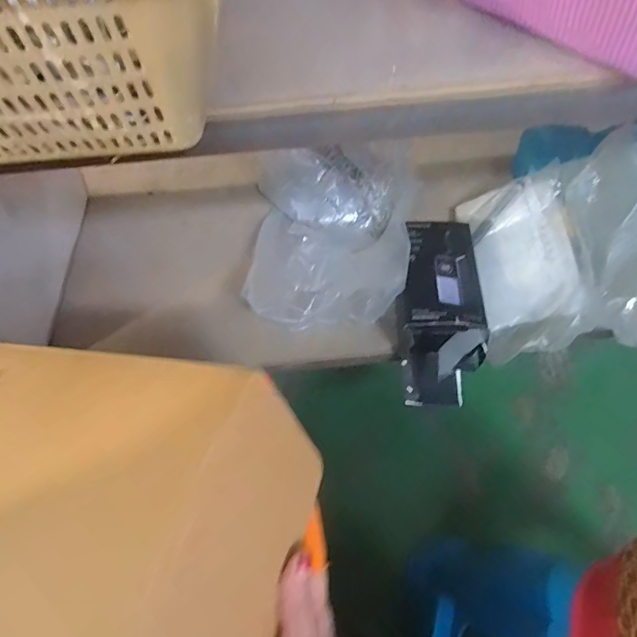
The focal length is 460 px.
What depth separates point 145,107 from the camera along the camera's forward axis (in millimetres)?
241

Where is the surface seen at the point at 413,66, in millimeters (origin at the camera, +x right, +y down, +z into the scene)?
(67, -177, 325)

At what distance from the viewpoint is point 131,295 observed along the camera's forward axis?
0.694 metres

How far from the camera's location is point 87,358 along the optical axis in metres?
0.352

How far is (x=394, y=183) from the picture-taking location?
0.742m

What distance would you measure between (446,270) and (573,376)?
16.70 inches

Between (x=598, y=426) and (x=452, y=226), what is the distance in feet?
1.545

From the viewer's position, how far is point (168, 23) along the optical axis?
8.05 inches

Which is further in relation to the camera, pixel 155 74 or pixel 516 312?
pixel 516 312

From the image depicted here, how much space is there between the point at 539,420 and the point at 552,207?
0.375 metres

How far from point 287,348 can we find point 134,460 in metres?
0.362

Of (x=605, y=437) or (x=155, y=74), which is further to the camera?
(x=605, y=437)

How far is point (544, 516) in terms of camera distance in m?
0.689

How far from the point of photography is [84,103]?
232 millimetres

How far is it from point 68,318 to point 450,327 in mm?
540

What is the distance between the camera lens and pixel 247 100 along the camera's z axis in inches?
11.97

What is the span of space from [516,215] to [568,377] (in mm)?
357

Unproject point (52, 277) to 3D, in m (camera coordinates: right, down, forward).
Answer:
(-0.390, -0.060, 0.677)

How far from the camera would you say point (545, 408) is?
33.07 inches

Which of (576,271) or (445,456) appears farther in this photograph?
(445,456)

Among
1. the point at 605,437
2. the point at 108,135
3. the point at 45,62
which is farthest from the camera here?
the point at 605,437

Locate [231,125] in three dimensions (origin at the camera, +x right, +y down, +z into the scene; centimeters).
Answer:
(-5.8, -12.9, 30.7)

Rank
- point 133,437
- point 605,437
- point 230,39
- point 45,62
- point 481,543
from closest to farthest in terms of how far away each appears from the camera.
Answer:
1. point 45,62
2. point 133,437
3. point 230,39
4. point 481,543
5. point 605,437
